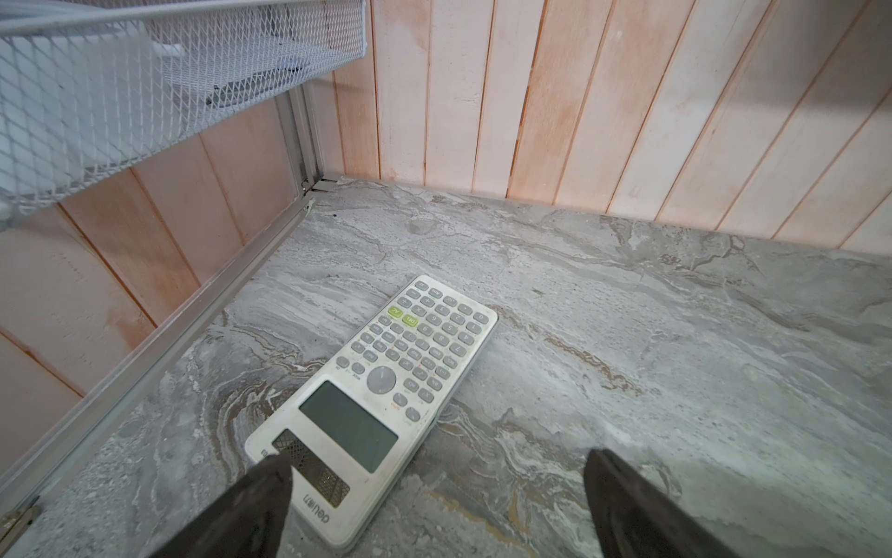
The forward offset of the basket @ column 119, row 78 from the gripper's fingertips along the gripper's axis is 83mm.
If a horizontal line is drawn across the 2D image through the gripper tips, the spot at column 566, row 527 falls below it.
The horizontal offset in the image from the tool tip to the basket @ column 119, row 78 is 126mm left.
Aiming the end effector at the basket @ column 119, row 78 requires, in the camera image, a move up.
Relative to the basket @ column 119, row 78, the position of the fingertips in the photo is lower.
